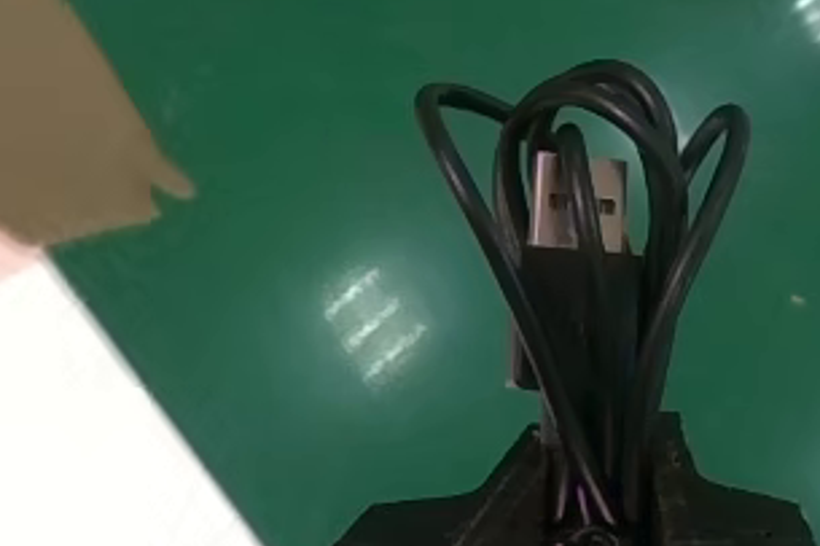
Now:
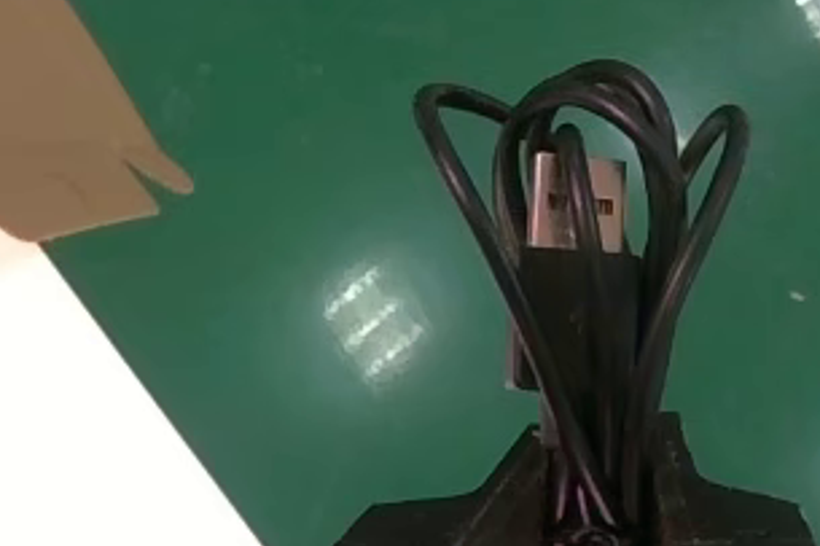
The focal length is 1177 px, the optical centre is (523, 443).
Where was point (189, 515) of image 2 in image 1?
[189, 518]
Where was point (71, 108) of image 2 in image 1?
[72, 111]
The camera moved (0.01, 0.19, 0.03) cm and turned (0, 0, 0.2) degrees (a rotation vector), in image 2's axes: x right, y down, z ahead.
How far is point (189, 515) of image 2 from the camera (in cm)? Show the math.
In image 1: (189, 518)
Lens distortion: small
With the camera's turn undone = (189, 518) rotated by (0, 0, -0.2) degrees = (189, 519)
Parallax in y = 519 − 515 = 4 px, too small to triangulate
Depth ≈ 48.4 cm
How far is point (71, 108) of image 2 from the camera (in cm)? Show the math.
In image 1: (72, 111)
Lens distortion: small
With the camera's turn undone = (72, 111) rotated by (0, 0, -0.2) degrees = (71, 113)
Parallax in y = 113 − 108 = 5 px, too small to triangulate
Depth ≈ 51.9 cm
